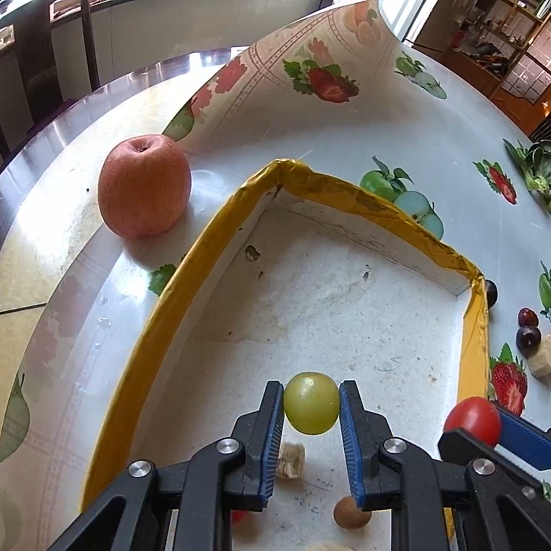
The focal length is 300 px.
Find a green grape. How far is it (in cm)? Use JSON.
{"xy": [311, 403], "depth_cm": 11.3}
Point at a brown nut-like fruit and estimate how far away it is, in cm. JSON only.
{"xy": [349, 513], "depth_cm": 13.3}
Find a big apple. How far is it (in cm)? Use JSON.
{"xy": [144, 185], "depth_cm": 14.4}
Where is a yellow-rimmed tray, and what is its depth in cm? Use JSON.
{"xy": [210, 249], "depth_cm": 14.9}
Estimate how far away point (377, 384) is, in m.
0.188
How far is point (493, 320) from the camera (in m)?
0.247
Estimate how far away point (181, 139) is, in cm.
20.6
